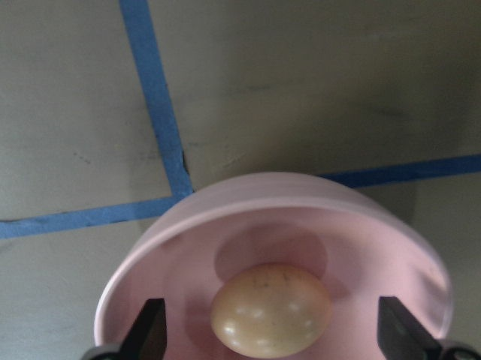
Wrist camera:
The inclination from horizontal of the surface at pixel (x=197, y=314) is 36 deg.
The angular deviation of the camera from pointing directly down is 29 deg.
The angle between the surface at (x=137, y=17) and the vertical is 90 deg.
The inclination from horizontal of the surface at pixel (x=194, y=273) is 22 deg.
